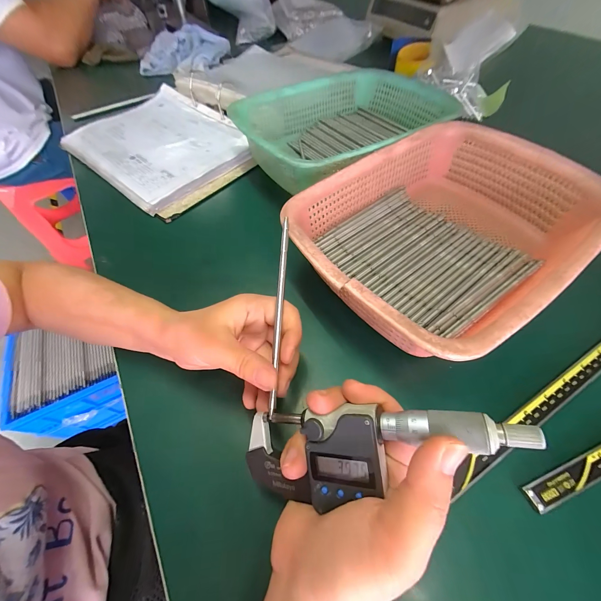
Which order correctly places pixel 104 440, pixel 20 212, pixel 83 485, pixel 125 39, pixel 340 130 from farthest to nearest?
1. pixel 20 212
2. pixel 125 39
3. pixel 340 130
4. pixel 104 440
5. pixel 83 485

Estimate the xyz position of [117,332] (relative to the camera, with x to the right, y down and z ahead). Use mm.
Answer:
(-157, 27, 229)

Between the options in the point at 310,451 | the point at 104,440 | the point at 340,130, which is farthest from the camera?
the point at 340,130

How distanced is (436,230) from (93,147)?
0.549 meters

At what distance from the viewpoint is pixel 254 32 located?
706 millimetres

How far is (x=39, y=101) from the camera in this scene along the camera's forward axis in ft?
2.613

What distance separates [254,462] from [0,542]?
161 mm

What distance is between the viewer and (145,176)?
1.319 ft

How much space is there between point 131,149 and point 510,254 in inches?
21.75

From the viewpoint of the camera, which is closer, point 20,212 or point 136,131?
point 136,131

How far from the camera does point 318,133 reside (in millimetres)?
456

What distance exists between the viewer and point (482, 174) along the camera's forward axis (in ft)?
1.126

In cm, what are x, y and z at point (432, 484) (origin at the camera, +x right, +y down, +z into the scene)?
(5.5, 7.6, 11.1)

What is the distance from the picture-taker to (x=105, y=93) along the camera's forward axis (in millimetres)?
690

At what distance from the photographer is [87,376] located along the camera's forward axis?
0.686 m

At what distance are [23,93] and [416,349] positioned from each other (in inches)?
47.45

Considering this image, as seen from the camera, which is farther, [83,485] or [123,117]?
[123,117]

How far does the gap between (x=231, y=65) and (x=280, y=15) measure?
0.892 ft

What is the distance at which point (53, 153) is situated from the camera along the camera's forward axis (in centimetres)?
81.1

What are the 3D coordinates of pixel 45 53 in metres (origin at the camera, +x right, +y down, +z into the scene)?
(-0.598, -0.581, 0.627)

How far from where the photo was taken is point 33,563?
178 mm

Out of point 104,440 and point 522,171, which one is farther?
point 104,440

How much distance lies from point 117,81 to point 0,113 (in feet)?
1.140
